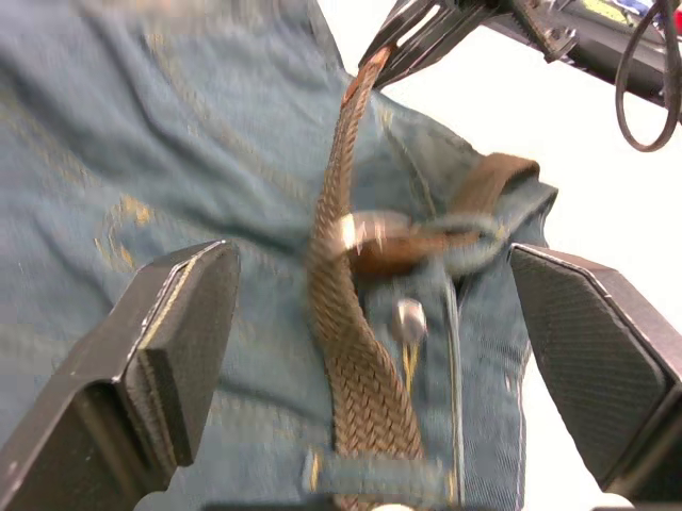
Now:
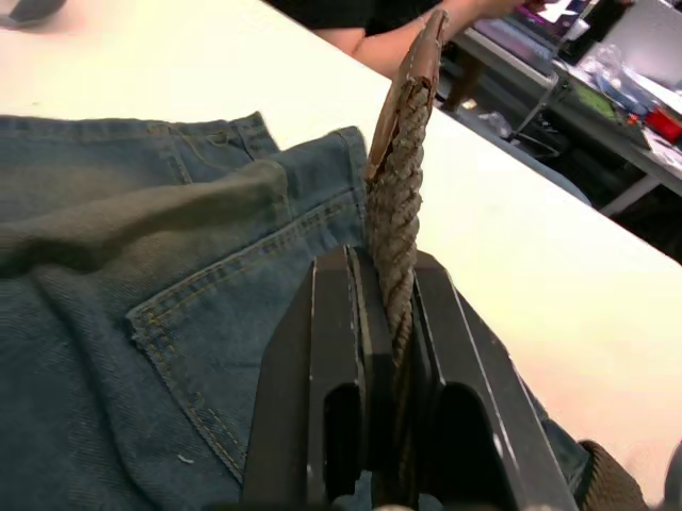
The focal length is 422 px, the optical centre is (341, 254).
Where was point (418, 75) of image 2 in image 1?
moved
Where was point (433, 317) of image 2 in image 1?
on the gripper
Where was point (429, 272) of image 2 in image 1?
on the gripper
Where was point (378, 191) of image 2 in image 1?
on the gripper
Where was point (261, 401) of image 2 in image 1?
on the gripper
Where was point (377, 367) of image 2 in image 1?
on the gripper
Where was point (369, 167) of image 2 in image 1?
on the gripper
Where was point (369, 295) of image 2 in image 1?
on the gripper
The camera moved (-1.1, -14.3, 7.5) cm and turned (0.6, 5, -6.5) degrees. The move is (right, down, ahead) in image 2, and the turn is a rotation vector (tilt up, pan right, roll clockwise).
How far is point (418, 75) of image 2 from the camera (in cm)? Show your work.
Match in image 1: it moved, so can't triangulate
Depth by eye: about 7.7 cm
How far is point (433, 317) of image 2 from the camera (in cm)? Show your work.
Match in image 1: it moves with the camera, so can't triangulate
Depth by eye: about 6.4 cm
